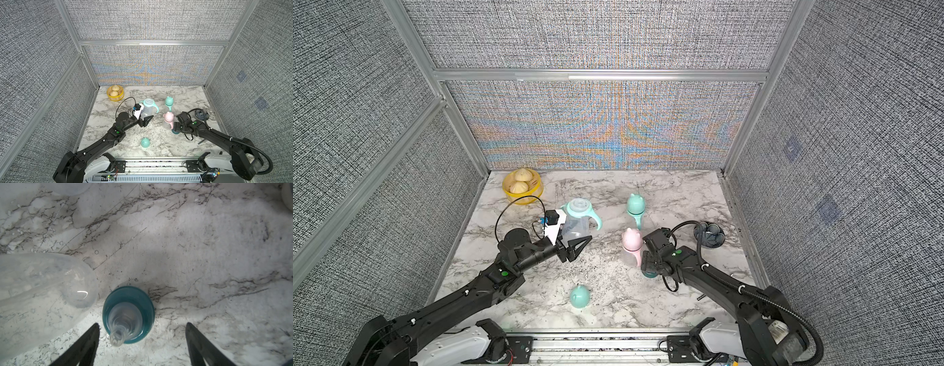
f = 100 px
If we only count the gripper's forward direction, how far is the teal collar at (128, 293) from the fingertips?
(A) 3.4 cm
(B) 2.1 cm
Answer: A
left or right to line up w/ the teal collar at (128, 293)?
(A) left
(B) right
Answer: A
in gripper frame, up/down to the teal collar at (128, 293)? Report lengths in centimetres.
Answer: up 1.3 cm
